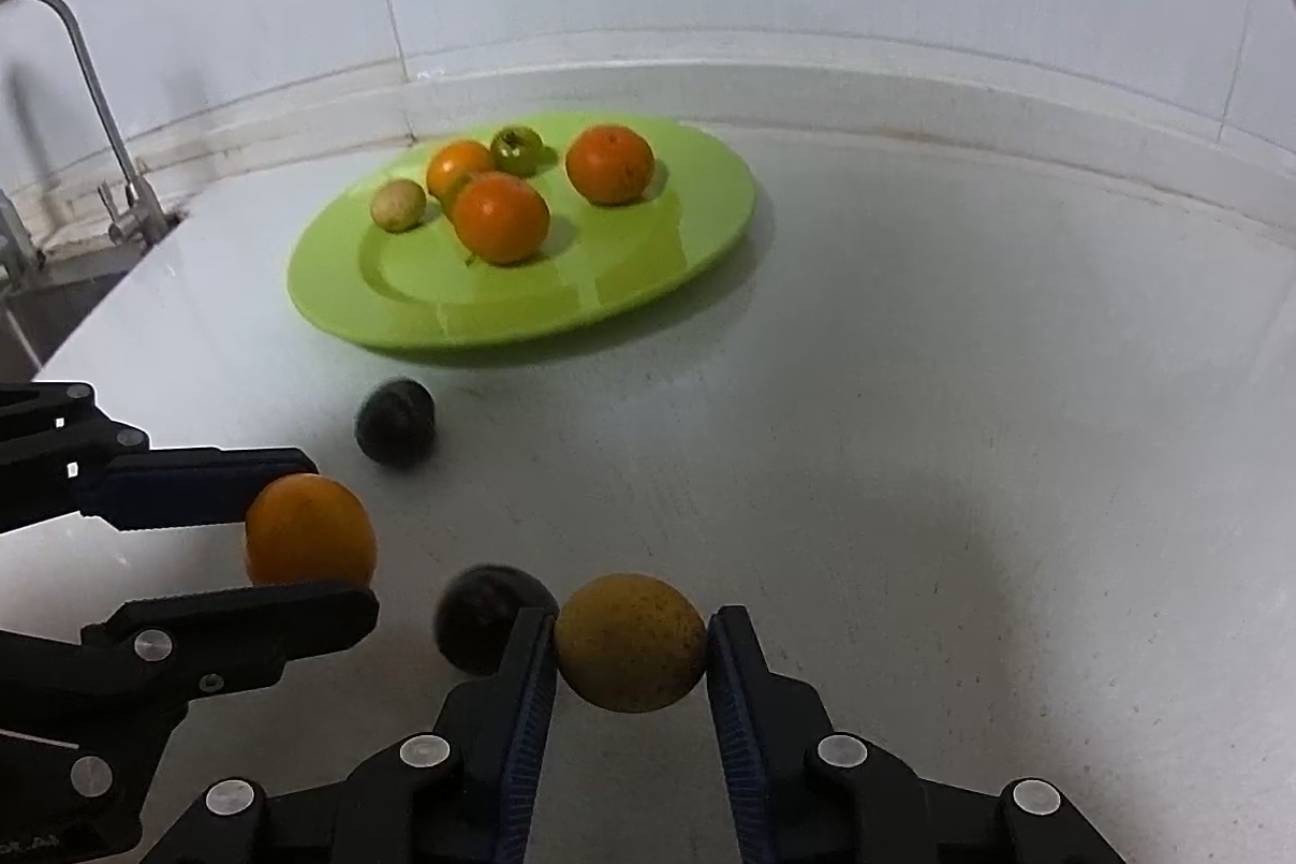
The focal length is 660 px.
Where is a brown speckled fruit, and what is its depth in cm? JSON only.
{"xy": [630, 642], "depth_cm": 10.4}
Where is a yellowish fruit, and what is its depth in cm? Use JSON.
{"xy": [397, 206], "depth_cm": 29.4}
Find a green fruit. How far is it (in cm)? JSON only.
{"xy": [516, 148], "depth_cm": 32.0}
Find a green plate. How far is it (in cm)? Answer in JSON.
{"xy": [362, 283], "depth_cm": 26.6}
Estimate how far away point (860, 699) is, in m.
0.142
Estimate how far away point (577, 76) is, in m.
0.371
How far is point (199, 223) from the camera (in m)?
0.391
